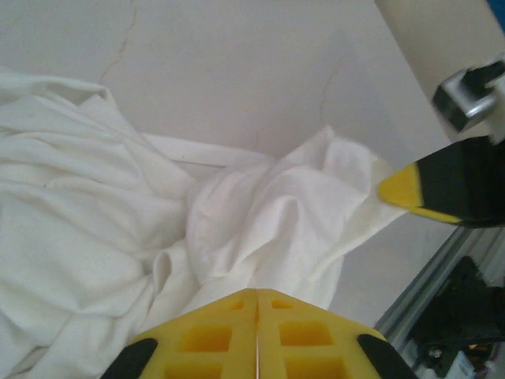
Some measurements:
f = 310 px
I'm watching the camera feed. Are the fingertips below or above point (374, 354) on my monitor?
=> above
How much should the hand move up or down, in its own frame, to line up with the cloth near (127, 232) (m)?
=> 0.055 m down
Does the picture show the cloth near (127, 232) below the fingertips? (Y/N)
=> N
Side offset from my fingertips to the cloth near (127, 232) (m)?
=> 0.095 m left
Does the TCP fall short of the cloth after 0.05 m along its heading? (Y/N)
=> Y
